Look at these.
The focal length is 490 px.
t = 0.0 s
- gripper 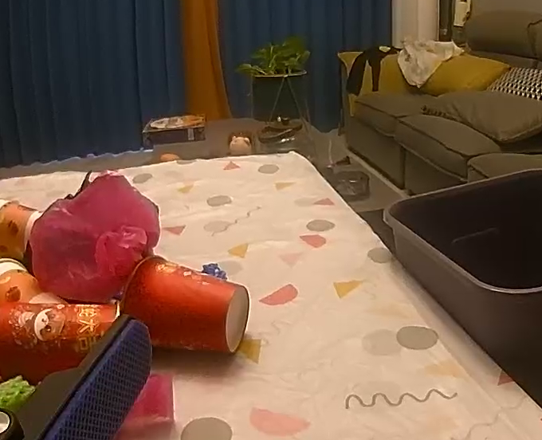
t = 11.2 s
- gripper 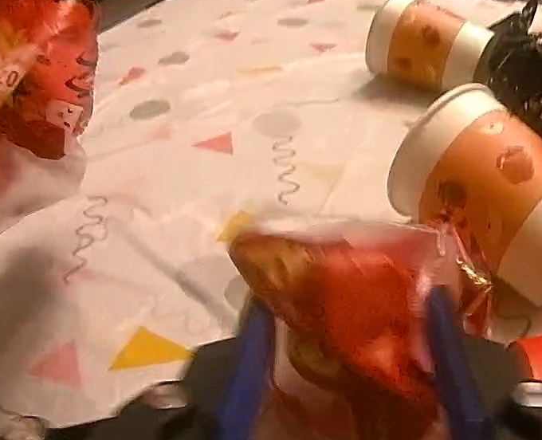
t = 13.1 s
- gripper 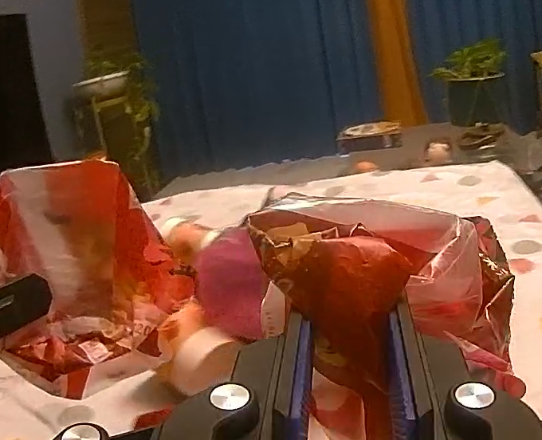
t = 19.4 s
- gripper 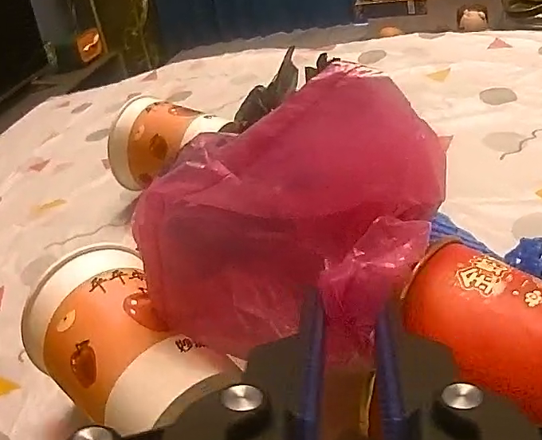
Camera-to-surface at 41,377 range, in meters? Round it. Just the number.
0.2

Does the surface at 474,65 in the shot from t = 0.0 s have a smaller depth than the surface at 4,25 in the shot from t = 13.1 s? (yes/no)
no

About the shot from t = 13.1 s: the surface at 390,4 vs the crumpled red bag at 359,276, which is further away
surface at 390,4

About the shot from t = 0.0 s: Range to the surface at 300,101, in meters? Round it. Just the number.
1.6

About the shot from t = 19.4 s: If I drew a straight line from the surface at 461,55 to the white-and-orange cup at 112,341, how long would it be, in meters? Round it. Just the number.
0.4

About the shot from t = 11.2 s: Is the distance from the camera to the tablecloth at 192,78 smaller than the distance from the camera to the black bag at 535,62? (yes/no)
no

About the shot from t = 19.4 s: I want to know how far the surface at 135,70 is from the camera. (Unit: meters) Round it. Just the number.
2.4

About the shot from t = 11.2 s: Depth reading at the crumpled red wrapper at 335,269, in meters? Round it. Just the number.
0.1

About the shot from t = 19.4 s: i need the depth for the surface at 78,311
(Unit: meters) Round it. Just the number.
0.2

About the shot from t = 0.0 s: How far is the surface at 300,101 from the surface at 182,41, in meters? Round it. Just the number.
1.9

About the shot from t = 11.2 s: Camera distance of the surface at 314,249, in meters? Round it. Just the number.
0.1

